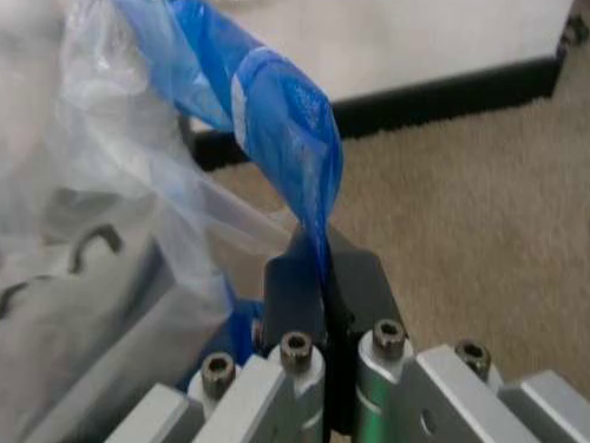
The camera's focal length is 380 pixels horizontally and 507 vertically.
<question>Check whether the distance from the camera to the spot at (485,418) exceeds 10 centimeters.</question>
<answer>No</answer>
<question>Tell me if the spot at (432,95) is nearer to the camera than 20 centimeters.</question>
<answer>No</answer>
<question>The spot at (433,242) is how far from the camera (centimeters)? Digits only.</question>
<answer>44.2</answer>
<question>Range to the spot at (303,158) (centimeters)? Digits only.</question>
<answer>11.1</answer>
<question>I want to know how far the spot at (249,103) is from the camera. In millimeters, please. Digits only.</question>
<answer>119</answer>
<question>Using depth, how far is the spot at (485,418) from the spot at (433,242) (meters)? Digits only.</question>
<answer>0.395</answer>
